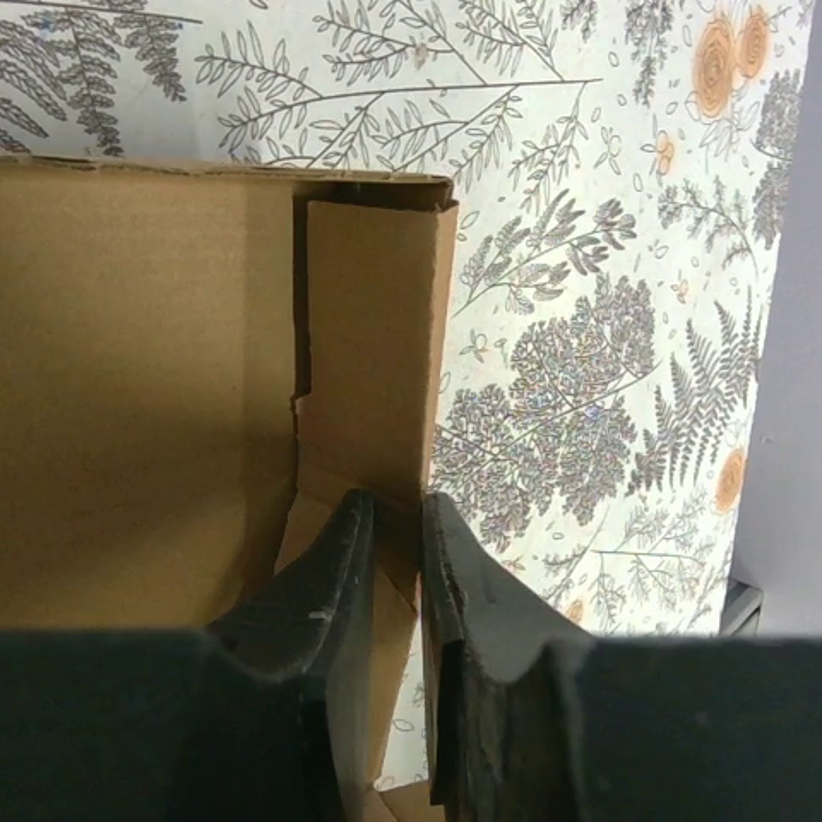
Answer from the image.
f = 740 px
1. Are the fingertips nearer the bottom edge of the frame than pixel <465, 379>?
yes
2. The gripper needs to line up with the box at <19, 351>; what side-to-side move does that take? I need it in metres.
left 0.068 metres
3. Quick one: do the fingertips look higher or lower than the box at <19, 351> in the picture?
lower
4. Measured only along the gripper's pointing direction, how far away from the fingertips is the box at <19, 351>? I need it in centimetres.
1.3 centimetres
